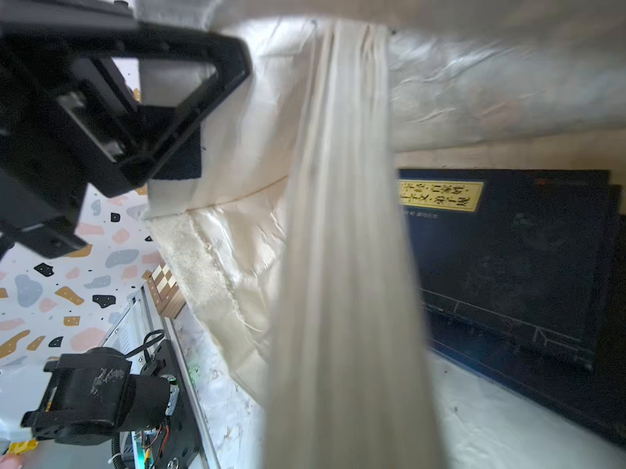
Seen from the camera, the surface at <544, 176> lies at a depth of 186 millimetres.
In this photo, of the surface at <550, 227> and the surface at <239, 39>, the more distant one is the surface at <550, 227>.
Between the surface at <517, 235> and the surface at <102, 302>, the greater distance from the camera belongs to the surface at <102, 302>.
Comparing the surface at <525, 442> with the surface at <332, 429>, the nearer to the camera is the surface at <332, 429>.
